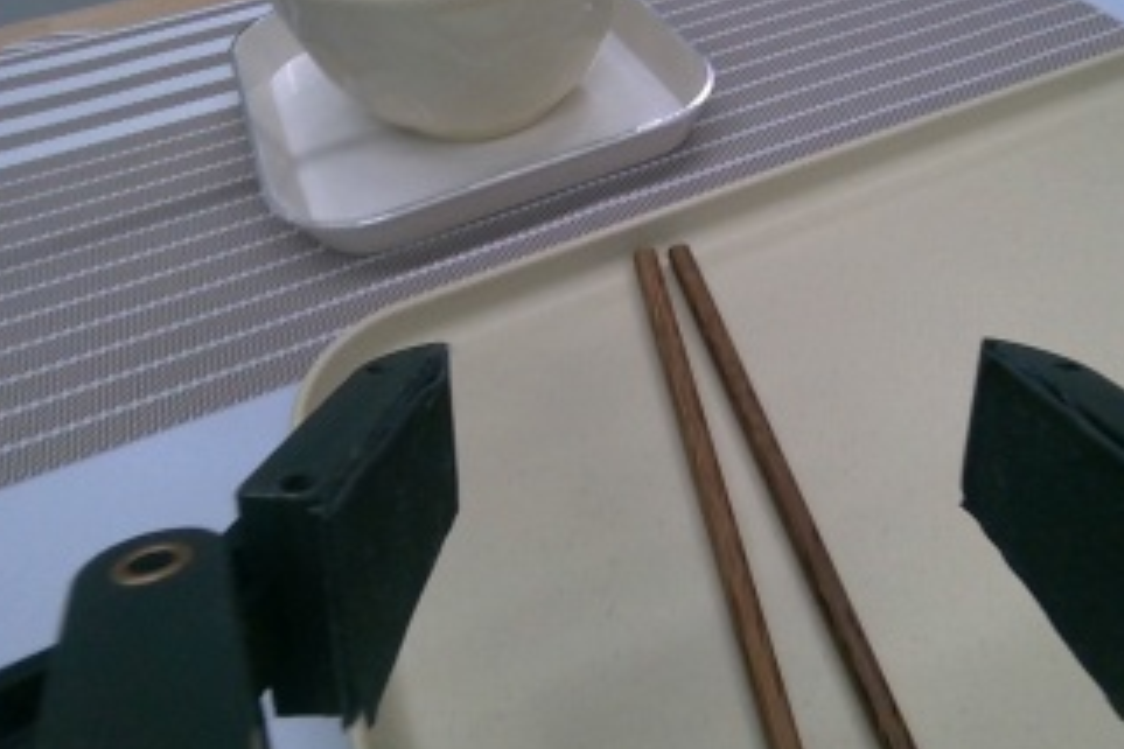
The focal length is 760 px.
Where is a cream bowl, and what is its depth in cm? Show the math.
Pixel: (460, 40)
Edge pixels: (295, 33), (604, 33)
Size in the image = 604 - 295 = 309 px
Real size: about 9.4 cm
Depth = focal length * real size / size in the image = 760 * 9.4 / 309 = 23.1 cm
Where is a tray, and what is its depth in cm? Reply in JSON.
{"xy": [1122, 218], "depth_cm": 23.0}
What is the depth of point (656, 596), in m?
0.163
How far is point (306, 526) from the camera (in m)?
0.066
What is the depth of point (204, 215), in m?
0.254
